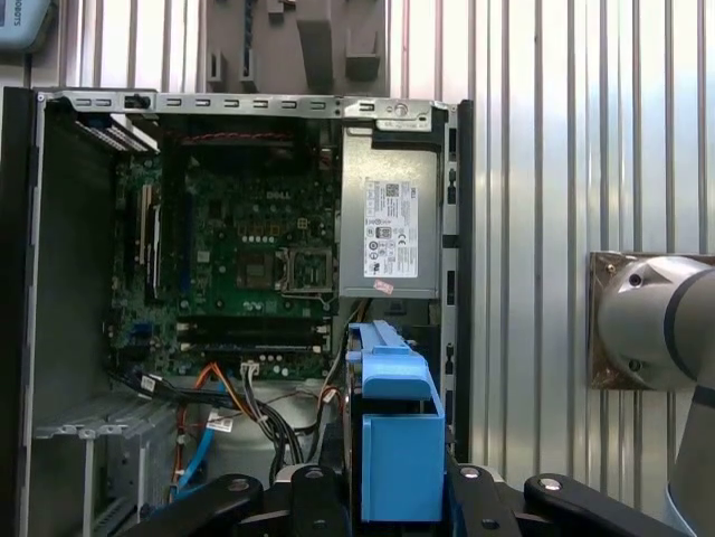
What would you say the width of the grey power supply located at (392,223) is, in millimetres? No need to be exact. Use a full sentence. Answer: Side to side, the width of the grey power supply located at (392,223) is about 76 millimetres.
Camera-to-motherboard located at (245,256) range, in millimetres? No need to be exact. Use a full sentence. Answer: Relative to the camera, the motherboard located at (245,256) sits at a depth of 489 millimetres.
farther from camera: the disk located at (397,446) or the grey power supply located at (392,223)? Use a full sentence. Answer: Checking the disk located at (397,446) against the grey power supply located at (392,223), the farther from the camera turns out to be the grey power supply.
